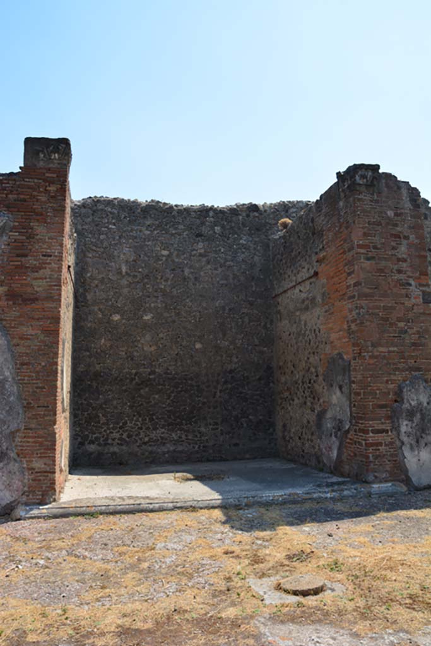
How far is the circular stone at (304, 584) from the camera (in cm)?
387.3
